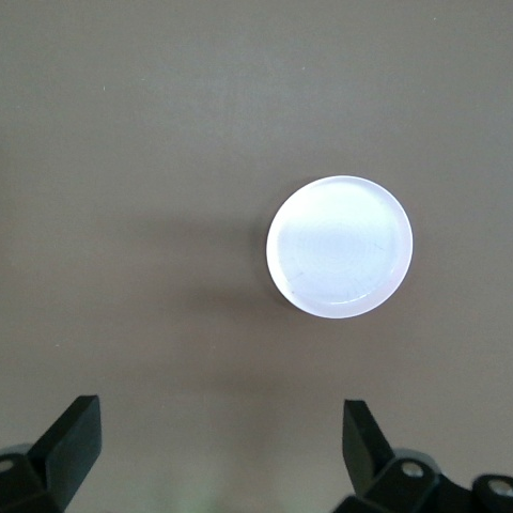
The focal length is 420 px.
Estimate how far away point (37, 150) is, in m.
0.52
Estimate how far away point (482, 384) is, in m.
0.58
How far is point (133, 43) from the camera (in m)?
0.49
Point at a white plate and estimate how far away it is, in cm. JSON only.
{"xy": [339, 241], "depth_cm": 53.5}
